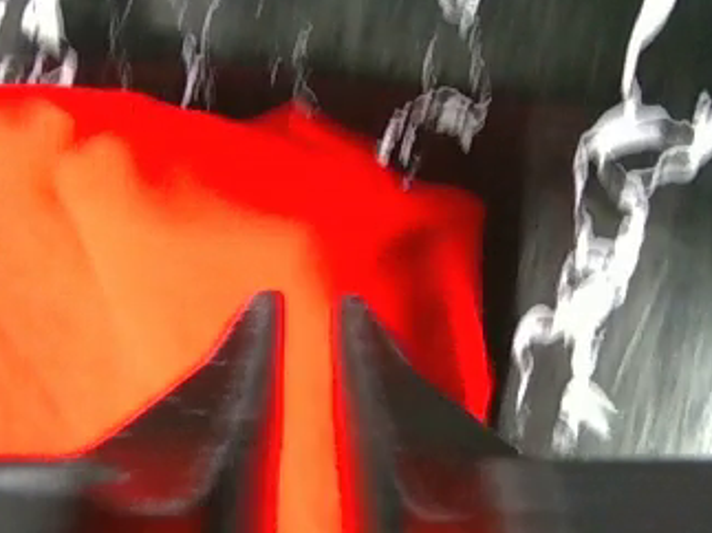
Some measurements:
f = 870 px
Relative to the camera, is the spot at [126, 73] farther off than the spot at [587, 60]? Return a boolean. -> true
Camera-to-spot at [89, 210] range? -> approximately 23.1 centimetres
What's the depth to the spot at [538, 131]? -> approximately 21.5 centimetres
How far back from the lens is the spot at [430, 80]? -> approximately 22.4 centimetres
Along the viewing direction, how far away is the spot at [170, 346]? -> approximately 24.2 centimetres
Now find how far the spot at [126, 73] is from the spot at [587, 60]. -> approximately 14.5 centimetres
